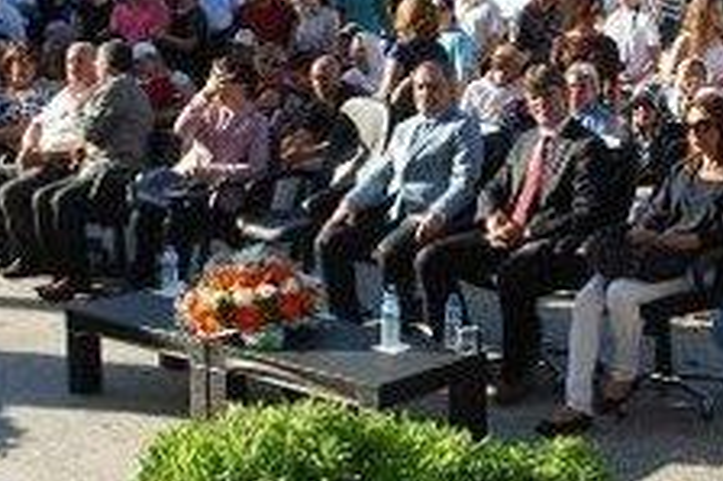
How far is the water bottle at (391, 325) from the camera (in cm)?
689.8
